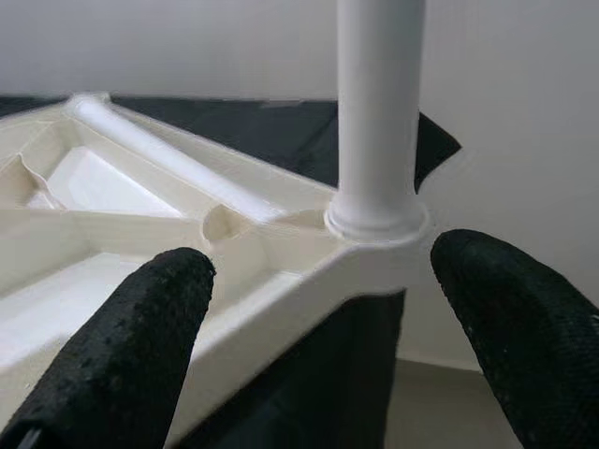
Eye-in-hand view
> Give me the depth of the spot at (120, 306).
Estimated at 0.068 metres.
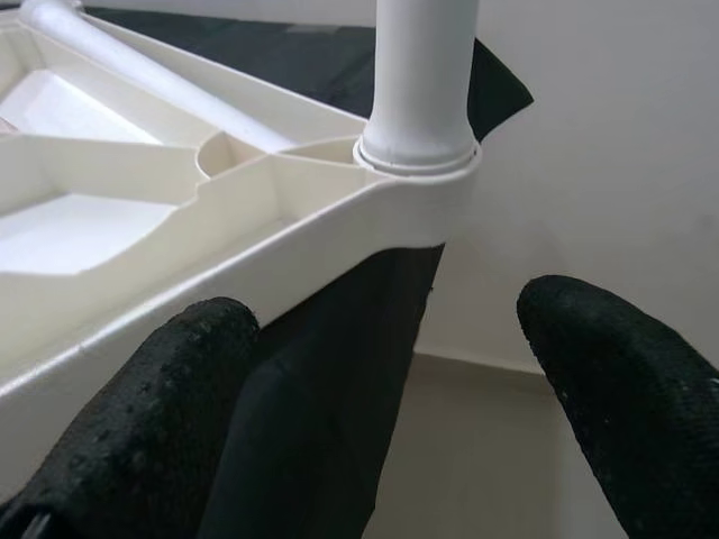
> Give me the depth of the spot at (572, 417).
Estimated at 0.083 metres.
